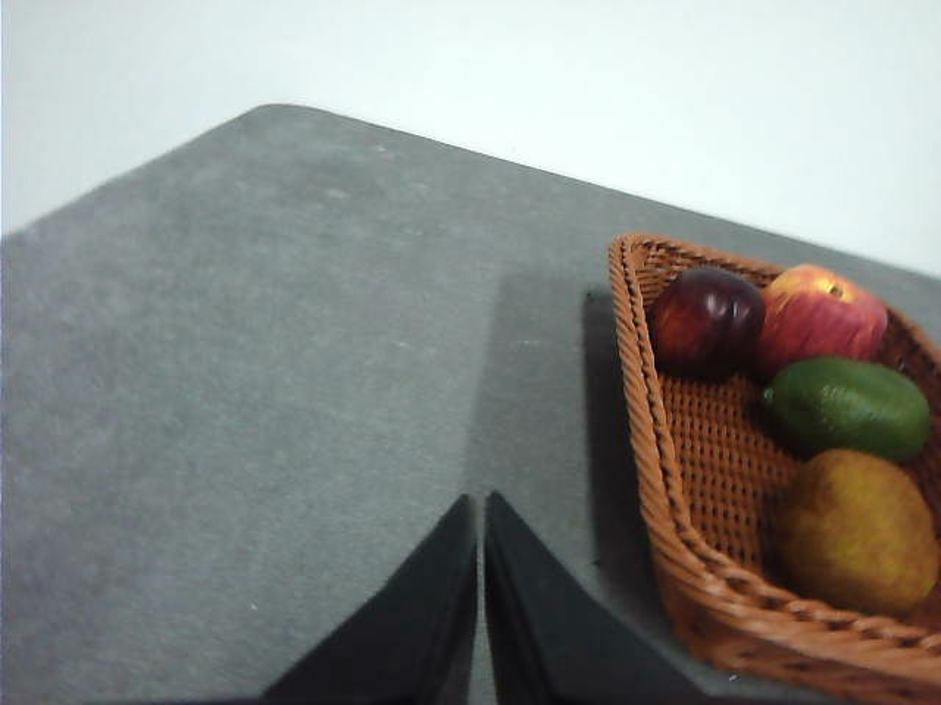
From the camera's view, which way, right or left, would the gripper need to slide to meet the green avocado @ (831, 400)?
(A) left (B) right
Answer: (B)
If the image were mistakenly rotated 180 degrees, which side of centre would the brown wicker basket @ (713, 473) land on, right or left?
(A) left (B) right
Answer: (A)
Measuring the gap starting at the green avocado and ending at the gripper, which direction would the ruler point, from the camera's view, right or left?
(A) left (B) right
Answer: (A)
